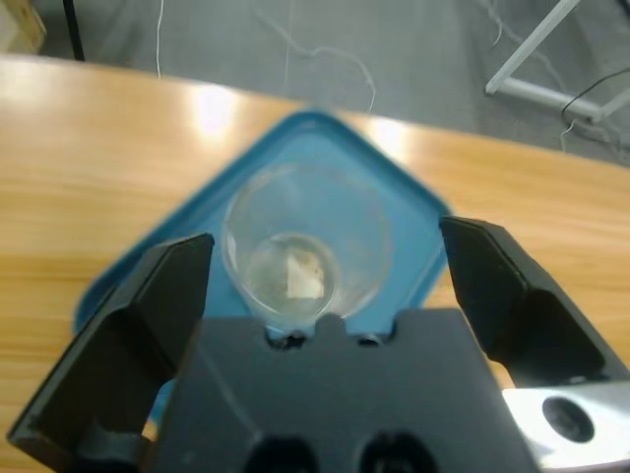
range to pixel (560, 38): 180 cm
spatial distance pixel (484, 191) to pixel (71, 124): 34 cm
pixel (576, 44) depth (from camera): 183 cm
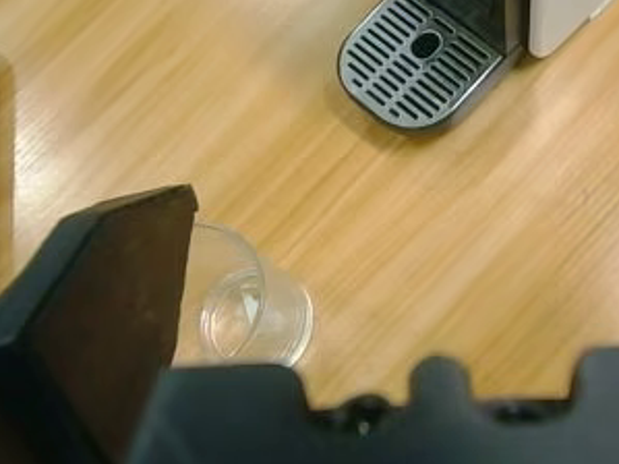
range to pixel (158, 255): 11 cm
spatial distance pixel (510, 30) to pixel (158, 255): 27 cm
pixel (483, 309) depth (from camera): 33 cm
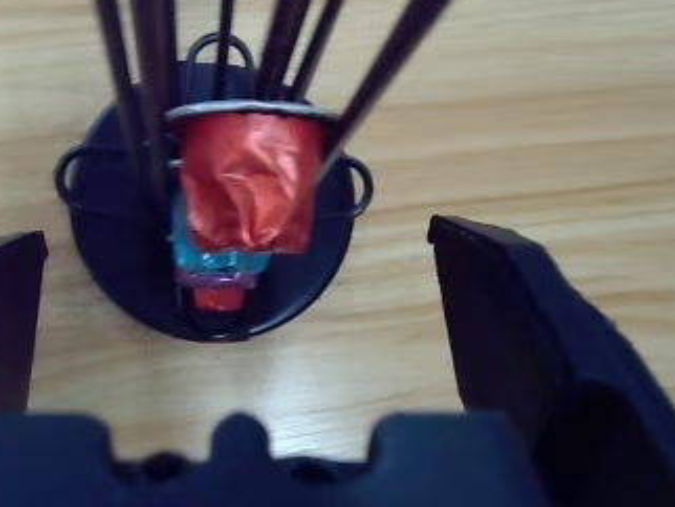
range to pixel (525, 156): 28 cm
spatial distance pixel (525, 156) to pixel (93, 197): 18 cm
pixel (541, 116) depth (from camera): 29 cm
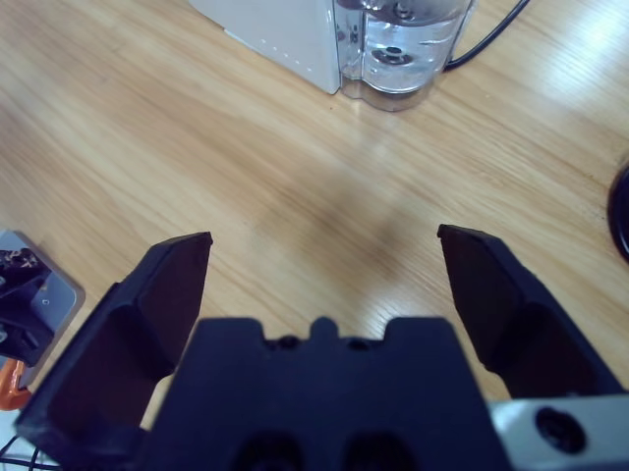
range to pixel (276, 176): 25 cm
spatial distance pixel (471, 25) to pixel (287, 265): 26 cm
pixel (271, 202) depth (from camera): 25 cm
